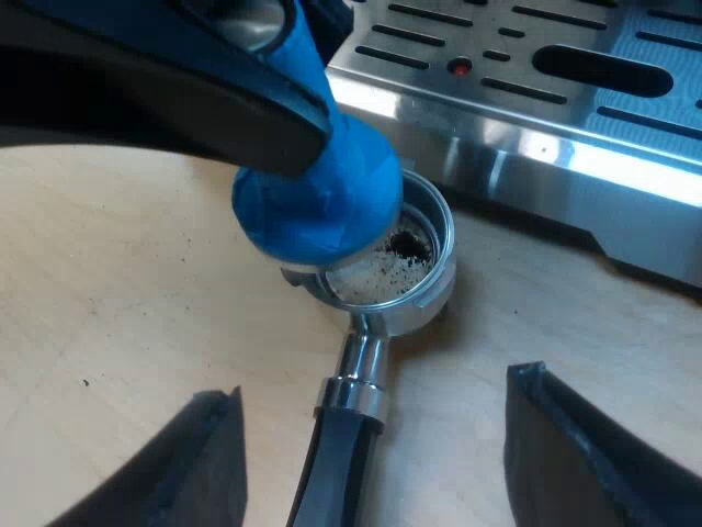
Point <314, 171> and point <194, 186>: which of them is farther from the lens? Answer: Point <194, 186>, it's more distant.
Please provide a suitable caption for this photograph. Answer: A blue-wrapped tool is held over a metal portafilter on a light wooden surface.
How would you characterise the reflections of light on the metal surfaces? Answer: Bright reflections appear on the metal, most strongly along the front edge of the steel tray.
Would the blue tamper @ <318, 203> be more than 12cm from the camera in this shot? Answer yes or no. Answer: Yes
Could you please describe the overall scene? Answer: A metal portafilter with a black handle rests on a light wooden surface, with some dark residue inside its basket. A blue-wrapped object attached to a dark piece of equipment extends over the basket from the upper left. A slotted stainless steel tray is visible at the upper right, and two dark gripper fingers appear along the lower edge.
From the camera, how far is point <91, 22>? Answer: I'd estimate 11.3cm.
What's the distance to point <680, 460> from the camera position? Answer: Point <680, 460> sits about 24.3cm away.
